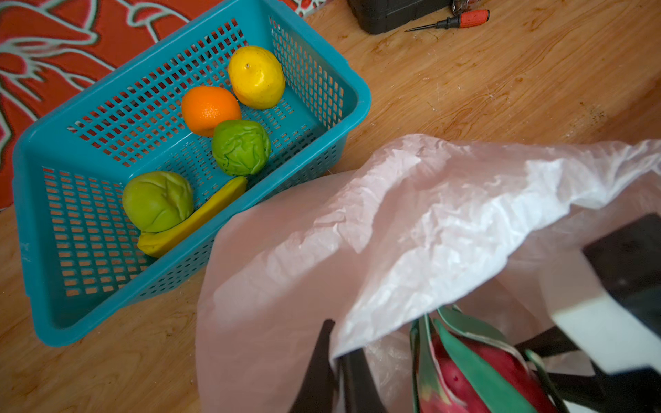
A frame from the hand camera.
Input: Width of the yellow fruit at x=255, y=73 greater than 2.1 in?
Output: Yep.
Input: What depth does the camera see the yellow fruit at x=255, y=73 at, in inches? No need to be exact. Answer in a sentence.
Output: The z-distance from the camera to the yellow fruit at x=255, y=73 is 12 in.
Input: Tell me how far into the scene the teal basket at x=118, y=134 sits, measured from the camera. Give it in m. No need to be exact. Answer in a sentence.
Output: In camera coordinates, the teal basket at x=118, y=134 has a depth of 0.32 m.
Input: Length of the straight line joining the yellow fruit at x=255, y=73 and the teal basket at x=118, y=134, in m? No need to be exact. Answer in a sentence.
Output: The real-world distance between the yellow fruit at x=255, y=73 and the teal basket at x=118, y=134 is approximately 0.21 m.
